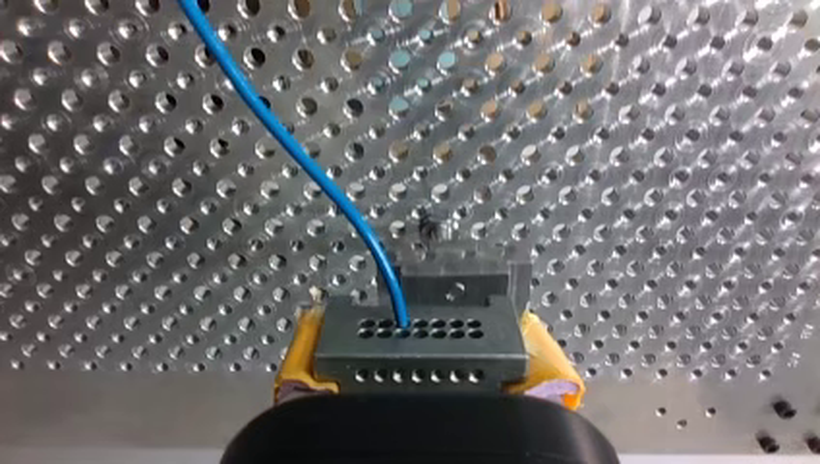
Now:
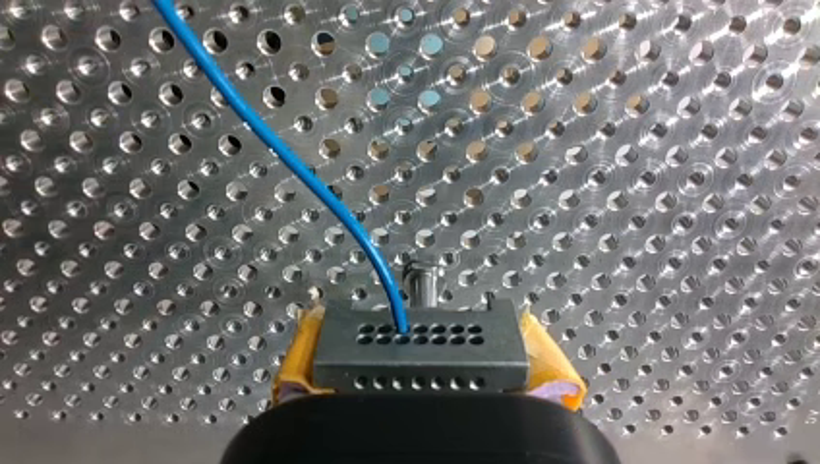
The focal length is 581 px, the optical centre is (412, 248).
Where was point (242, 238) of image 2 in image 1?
[269, 194]
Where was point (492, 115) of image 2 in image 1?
[505, 75]
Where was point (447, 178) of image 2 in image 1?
[462, 136]
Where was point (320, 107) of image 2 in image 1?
[345, 68]
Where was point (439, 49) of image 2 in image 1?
[458, 13]
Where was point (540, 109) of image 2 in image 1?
[550, 69]
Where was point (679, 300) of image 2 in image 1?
[674, 250]
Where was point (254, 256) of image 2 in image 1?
[279, 210]
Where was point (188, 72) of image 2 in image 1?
[222, 35]
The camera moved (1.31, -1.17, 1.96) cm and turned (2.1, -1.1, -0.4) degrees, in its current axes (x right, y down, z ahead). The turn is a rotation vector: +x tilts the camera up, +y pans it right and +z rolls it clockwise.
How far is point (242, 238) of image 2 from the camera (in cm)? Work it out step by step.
Same point in image 1: (269, 194)
Lens distortion: small
Corrected for the turn = (269, 194) rotated by (-2.1, 1.1, 0.4) degrees = (281, 215)
Parallax in x = 281 − 242 = 39 px
Pixels from centre = 281 − 412 = -131 px
Depth = (focal length × move right − pixels from centre × move ahead) ÷ parallax = (581 × 1.31 − (-131) × 1.96) ÷ 39 = (761.11 − (-256.76)) ÷ 39 = 1017.87 ÷ 39 = 26.1 cm
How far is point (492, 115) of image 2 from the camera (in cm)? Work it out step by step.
Same point in image 1: (505, 75)
Lens distortion: small
Corrected for the turn = (505, 75) rotated by (-2.1, 1.1, 0.4) degrees = (517, 98)
Parallax in x = 517 − 492 = 25 px
Pixels from centre = 517 − 412 = 105 px
Depth = (focal length × move right − pixels from centre × move ahead) ÷ parallax = (581 × 1.31 − 105 × 1.96) ÷ 25 = (761.11 − 205.8) ÷ 25 = 555.31 ÷ 25 = 22.2 cm
